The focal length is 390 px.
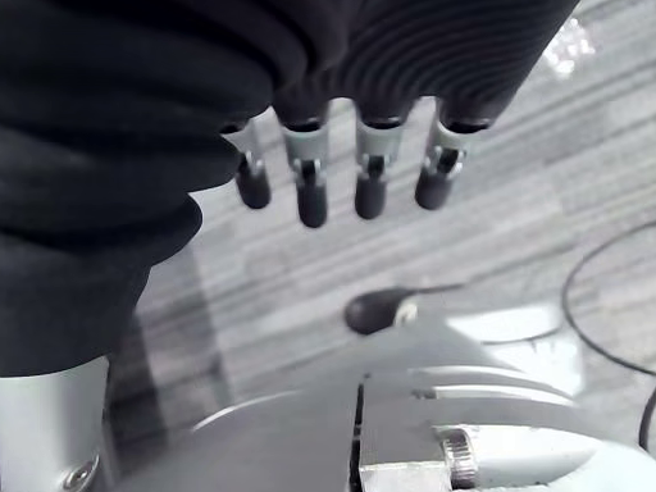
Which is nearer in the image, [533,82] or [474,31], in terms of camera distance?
[474,31]

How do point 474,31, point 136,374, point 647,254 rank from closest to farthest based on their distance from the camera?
point 474,31
point 647,254
point 136,374

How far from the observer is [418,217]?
573 mm

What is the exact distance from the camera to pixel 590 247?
0.513m

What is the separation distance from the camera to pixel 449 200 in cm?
56.5

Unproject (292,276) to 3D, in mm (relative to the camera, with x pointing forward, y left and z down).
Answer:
(613, 55, 48)

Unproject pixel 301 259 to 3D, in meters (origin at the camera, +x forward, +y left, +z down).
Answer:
(0.611, 0.041, 0.022)

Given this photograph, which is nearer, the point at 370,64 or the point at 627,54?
the point at 370,64

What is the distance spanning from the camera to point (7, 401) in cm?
7.0

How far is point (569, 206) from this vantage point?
52.4 centimetres

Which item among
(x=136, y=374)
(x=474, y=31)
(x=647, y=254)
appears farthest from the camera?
(x=136, y=374)

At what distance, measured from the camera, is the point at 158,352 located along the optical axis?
2.194 ft

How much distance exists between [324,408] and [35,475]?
6.8 centimetres

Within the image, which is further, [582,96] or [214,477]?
[582,96]

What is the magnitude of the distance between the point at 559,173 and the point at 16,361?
60.8cm

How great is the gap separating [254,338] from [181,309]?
0.143 meters

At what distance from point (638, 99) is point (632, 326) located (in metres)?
0.303

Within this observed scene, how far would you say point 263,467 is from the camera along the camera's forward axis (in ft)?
0.244

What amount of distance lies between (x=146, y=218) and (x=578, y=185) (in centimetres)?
60.0

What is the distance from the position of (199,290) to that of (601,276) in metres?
0.600

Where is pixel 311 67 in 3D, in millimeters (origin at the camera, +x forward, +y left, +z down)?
(58, 2, -26)

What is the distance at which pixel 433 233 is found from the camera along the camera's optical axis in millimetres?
566

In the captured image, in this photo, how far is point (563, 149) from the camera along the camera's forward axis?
53.2cm
